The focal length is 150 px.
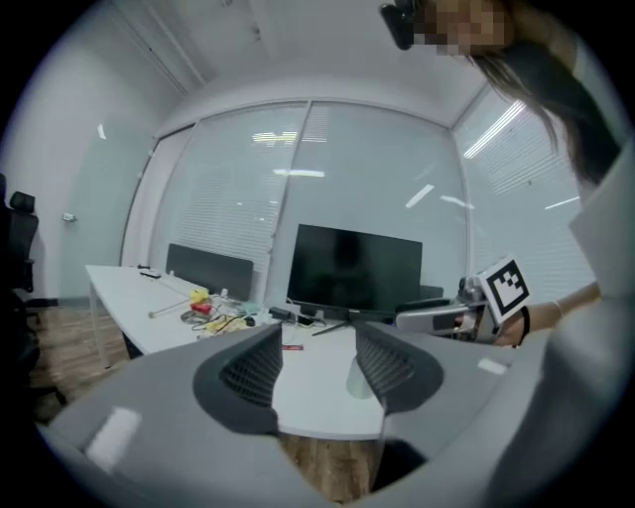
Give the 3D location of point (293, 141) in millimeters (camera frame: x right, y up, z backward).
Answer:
(-184, 777, -900)

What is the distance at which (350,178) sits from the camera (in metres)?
0.843

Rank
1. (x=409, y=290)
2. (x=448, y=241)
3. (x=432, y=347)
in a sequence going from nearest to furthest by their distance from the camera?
(x=432, y=347) → (x=409, y=290) → (x=448, y=241)

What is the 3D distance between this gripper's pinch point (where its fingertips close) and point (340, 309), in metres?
0.548

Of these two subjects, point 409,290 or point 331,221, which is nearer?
point 409,290

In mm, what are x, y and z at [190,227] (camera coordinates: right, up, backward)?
(-928, 174, -868)

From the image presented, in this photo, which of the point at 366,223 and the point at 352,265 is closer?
the point at 352,265

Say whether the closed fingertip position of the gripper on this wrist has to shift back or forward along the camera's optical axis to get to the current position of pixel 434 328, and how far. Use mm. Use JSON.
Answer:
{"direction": "forward", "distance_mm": 38}

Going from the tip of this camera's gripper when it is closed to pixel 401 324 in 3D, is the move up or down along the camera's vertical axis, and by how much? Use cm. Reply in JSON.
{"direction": "down", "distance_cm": 4.6}

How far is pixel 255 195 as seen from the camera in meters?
0.861

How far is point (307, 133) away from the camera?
0.901 metres

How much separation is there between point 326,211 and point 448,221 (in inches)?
31.46

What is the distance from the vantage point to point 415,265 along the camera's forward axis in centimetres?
63.5

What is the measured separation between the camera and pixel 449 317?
13.7cm

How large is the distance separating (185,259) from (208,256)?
0.222 metres

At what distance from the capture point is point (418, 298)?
24.25 inches

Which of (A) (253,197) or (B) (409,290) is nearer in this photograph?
(B) (409,290)

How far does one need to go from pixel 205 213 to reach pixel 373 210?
109.8 centimetres

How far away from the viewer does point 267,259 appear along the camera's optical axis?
0.800 metres

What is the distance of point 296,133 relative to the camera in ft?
2.978

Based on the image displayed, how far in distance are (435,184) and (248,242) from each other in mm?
1262

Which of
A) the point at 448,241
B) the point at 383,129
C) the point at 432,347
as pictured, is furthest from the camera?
the point at 383,129

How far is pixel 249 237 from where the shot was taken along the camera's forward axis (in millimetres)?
829

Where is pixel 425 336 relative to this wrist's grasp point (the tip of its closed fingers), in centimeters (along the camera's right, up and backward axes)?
(4.4, 1.2, 5.2)

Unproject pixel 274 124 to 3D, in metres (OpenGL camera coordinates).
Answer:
(-0.356, 1.008, -0.941)

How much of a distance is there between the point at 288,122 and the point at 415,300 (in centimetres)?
145.2

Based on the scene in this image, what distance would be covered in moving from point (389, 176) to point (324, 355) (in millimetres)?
1002
